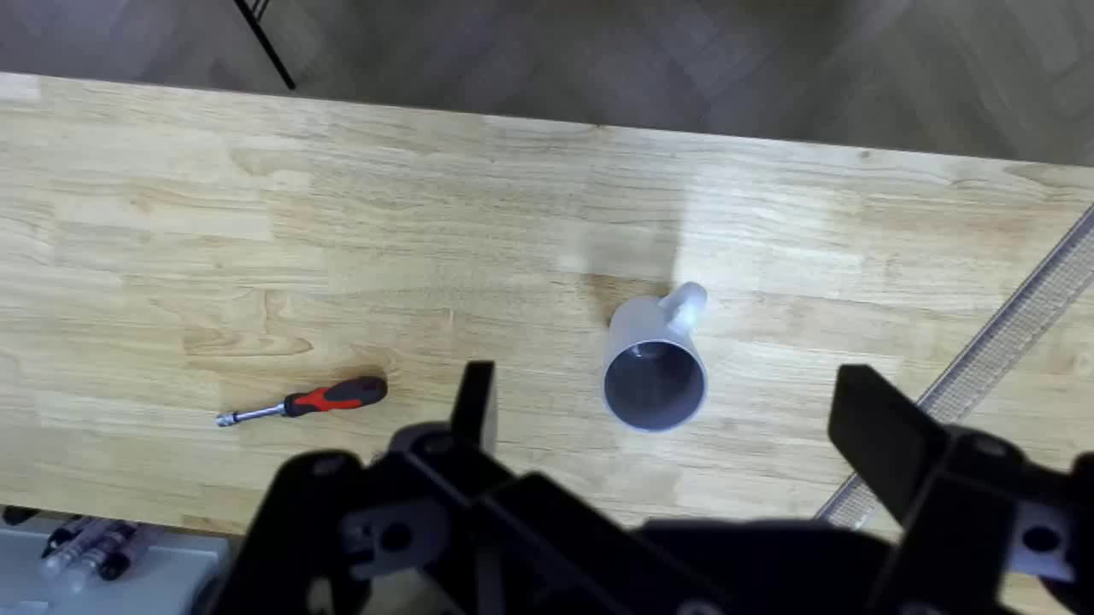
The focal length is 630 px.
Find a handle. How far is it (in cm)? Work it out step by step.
Position in the image: (681, 304)
Edges: (667, 320), (706, 293)
Apparent span = sqrt((706 - 667)^2 + (320 - 293)^2) = 47 px
Physical span ≈ 3.8 cm
Distance = focal length * physical span / apparent span = 630 * 3.8 / 47 = 50.9 cm
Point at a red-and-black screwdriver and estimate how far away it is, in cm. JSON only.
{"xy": [359, 391], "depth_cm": 64.2}
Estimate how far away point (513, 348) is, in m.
0.641
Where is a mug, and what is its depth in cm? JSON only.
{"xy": [655, 372], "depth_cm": 60.0}
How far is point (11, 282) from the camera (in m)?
0.666
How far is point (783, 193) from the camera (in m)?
0.562
